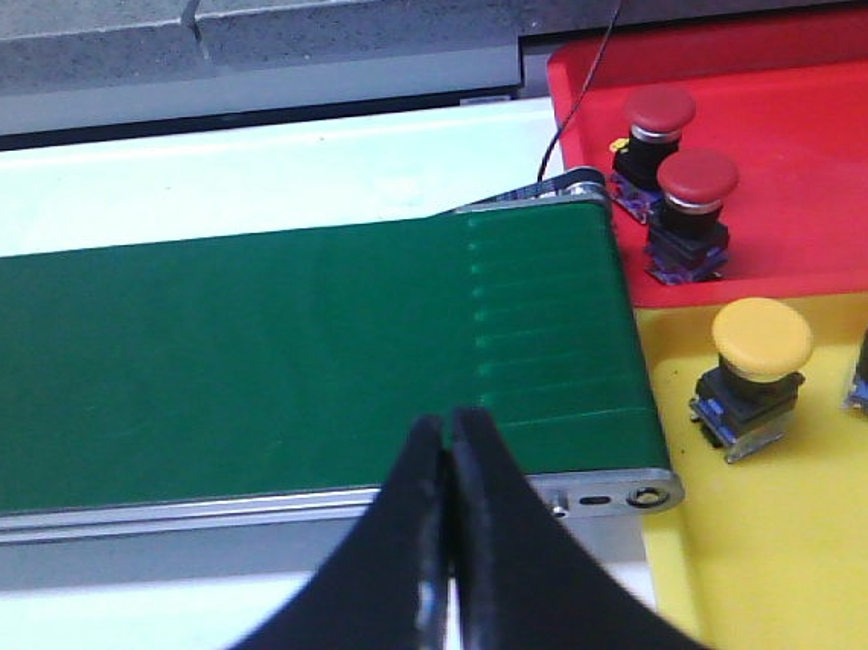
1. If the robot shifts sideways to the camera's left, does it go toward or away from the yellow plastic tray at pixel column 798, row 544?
away from
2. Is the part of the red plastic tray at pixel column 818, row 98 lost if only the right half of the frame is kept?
no
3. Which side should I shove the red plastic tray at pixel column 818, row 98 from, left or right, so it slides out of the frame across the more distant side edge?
right
